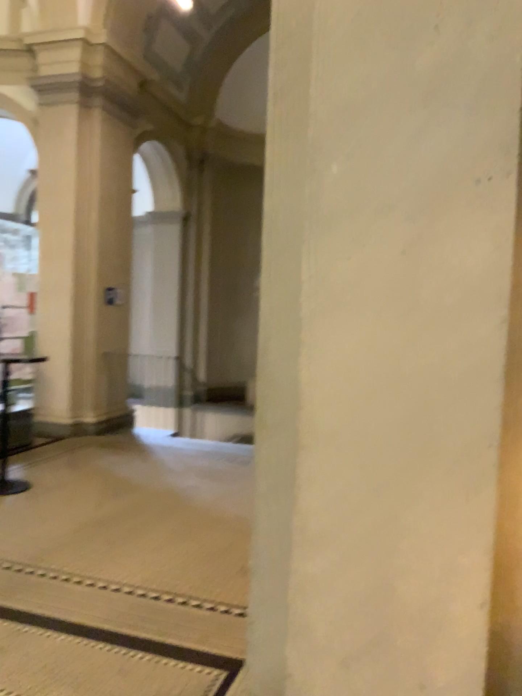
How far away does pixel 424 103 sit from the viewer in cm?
152

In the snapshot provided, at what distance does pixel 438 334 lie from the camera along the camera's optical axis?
153 centimetres

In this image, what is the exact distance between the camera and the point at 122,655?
2.61m

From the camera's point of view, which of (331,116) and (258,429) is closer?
(331,116)

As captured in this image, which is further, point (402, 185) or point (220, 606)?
point (220, 606)

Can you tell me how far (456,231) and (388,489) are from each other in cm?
71

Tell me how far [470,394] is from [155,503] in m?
3.61

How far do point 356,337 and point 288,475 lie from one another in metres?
0.52

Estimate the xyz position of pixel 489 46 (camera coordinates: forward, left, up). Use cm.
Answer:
(147, -57, 75)

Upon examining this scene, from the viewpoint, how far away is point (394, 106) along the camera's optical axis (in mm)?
1548

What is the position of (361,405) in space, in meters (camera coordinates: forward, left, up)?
(1.60, -0.27, -0.16)

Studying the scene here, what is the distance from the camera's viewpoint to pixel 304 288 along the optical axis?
1.65 metres

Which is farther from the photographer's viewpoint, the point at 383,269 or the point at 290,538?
the point at 290,538

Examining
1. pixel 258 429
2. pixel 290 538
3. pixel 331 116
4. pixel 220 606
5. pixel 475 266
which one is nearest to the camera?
pixel 475 266

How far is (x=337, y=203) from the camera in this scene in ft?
5.25

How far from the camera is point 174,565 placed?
11.5 feet

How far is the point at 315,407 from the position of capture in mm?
1640

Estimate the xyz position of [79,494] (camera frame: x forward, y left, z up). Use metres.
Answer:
(4.78, 1.50, -1.21)

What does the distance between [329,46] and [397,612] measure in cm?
155

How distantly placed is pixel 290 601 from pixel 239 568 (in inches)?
76.2

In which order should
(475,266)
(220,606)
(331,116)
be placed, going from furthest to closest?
(220,606)
(331,116)
(475,266)

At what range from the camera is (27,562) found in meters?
3.48

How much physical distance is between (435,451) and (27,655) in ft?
6.86
